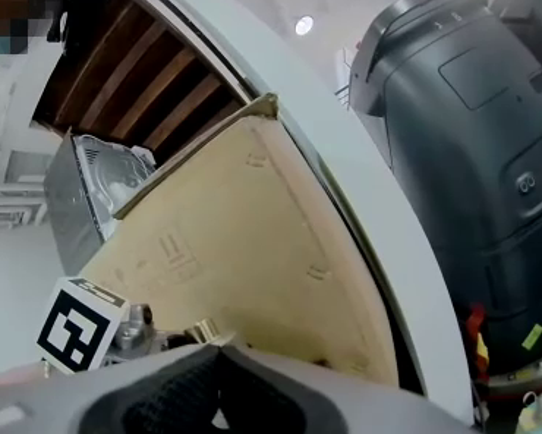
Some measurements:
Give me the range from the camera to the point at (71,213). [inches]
Its depth is about 32.2in.
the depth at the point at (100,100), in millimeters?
Depth: 1342mm.
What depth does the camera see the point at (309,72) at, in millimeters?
Roughly 430mm.
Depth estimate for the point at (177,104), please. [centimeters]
It's about 165.4cm away.
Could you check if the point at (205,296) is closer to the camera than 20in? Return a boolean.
true
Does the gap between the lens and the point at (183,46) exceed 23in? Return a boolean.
true
